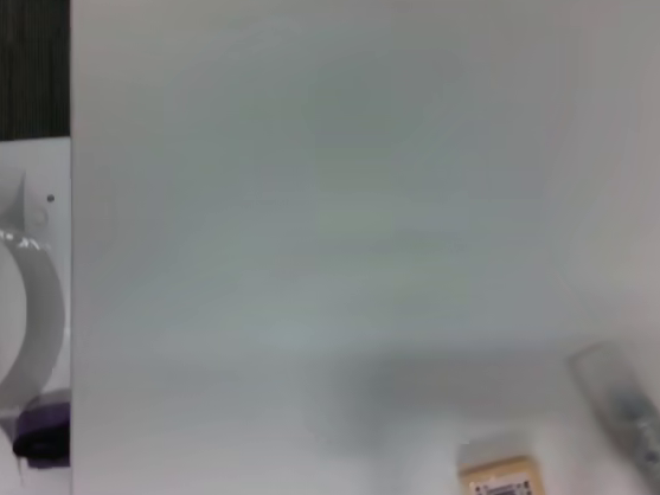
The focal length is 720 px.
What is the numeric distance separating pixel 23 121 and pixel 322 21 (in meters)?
0.935

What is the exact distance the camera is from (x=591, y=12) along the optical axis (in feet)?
0.826

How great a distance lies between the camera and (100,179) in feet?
0.810

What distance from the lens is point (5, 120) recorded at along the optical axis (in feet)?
3.488

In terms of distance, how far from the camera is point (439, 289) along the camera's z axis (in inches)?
9.29

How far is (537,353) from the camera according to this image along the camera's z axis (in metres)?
0.231

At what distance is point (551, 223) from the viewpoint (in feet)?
0.782

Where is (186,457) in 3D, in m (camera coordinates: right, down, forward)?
(-0.045, 0.067, 0.230)

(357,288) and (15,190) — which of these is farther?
(15,190)

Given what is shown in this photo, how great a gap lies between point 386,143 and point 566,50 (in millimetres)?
70

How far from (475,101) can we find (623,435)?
11.8 centimetres

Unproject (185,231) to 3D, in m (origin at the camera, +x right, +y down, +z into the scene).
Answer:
(-0.049, -0.005, 0.243)

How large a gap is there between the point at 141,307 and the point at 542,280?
0.132m

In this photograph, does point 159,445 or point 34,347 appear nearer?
point 159,445

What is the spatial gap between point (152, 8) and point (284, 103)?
0.198ft

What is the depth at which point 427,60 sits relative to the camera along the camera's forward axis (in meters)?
0.250

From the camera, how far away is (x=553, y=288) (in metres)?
0.235

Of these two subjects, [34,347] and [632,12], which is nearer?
[632,12]

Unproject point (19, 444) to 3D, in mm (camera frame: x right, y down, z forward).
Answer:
(-277, 176, 648)

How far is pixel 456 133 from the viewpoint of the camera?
245 mm

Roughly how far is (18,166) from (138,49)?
52.0cm
